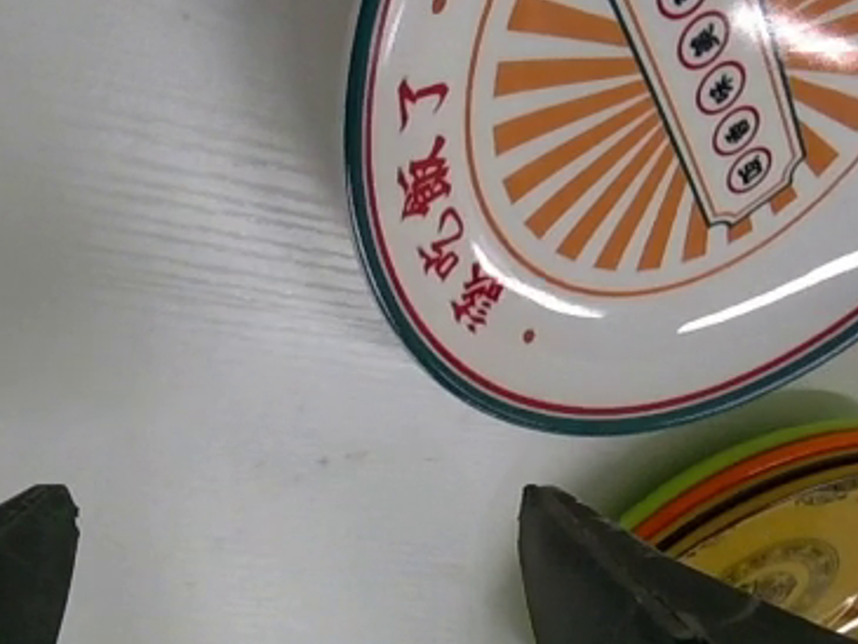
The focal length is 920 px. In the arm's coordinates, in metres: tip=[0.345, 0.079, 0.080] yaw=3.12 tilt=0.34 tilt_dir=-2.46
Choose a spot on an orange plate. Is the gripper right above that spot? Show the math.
Orange plate: at (746, 473)
Where the gripper would land: (217, 288)
Error right in the image: about 0.144 m
Error up in the image: about -0.075 m
Image right, in the arm's axes = (cos(yaw), sin(yaw)) = (cos(3.12), sin(3.12)) = (-1.000, 0.022)
Image up, in the arm's axes = (-sin(yaw), cos(yaw)) = (-0.022, -1.000)
Move = error right * image right + error up * image up = 0.144 * (-1.000, 0.022) + (-0.075) * (-0.022, -1.000) = (-0.142, 0.078) m
Target = tip + move = (0.345, 0.079) + (-0.142, 0.078) = (0.203, 0.157) m
Distance to move = sqrt((-0.142)^2 + 0.078^2) = 0.162 m
Lined up (within 0.02 m)? 0.162 >= 0.02, so no
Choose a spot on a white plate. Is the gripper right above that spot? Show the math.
White plate: at (699, 90)
Where the gripper would land: (217, 288)
Error right in the image: about 0.104 m
Error up in the image: about 0.036 m
Image right, in the arm's axes = (cos(yaw), sin(yaw)) = (cos(3.12), sin(3.12)) = (-1.000, 0.022)
Image up, in the arm's axes = (-sin(yaw), cos(yaw)) = (-0.022, -1.000)
Move = error right * image right + error up * image up = 0.104 * (-1.000, 0.022) + 0.036 * (-0.022, -1.000) = (-0.105, -0.034) m
Target = tip + move = (0.345, 0.079) + (-0.105, -0.034) = (0.240, 0.045) m
Distance to move = sqrt((-0.105)^2 + (-0.034)^2) = 0.110 m
Lined up (within 0.02 m)? 0.110 >= 0.02, so no
